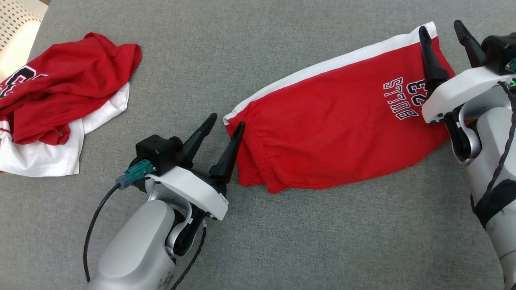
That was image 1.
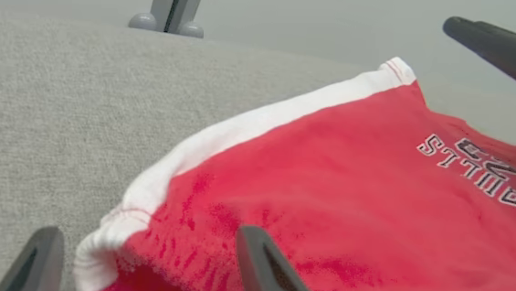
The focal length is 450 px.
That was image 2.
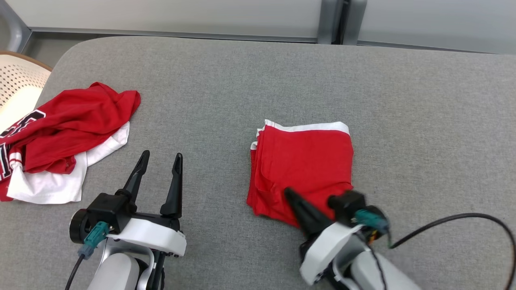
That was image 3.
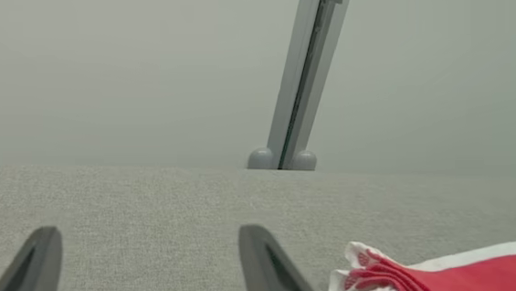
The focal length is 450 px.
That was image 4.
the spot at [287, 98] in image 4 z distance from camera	75.0 cm.
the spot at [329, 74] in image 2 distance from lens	36.1 cm.
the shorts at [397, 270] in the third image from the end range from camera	13.8 cm.
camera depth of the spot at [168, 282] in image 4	25.0 cm.
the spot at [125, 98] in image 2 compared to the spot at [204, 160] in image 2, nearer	The spot at [204, 160] in image 2.
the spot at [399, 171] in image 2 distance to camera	24.3 cm.
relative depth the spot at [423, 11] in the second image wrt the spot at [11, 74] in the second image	62.3 cm.
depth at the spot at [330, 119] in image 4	78.1 cm.
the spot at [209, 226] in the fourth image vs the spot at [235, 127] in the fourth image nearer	The spot at [209, 226] in the fourth image.
